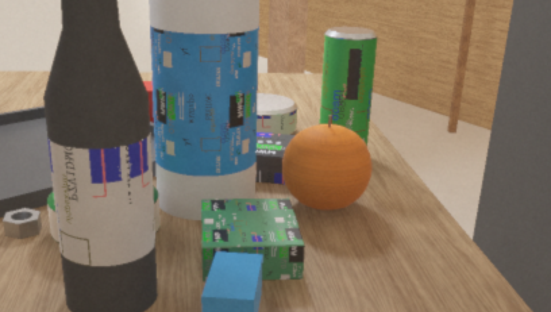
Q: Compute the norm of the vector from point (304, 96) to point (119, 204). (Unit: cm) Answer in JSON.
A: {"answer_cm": 59.5}
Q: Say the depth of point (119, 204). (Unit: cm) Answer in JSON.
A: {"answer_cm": 39.0}
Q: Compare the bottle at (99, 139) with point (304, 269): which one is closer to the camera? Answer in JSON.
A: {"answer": "bottle at (99, 139)"}
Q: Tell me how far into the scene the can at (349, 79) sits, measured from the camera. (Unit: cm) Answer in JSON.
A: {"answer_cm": 66.9}
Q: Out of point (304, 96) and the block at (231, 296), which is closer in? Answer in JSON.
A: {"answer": "block at (231, 296)"}
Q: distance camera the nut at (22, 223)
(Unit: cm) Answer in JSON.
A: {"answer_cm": 51.1}
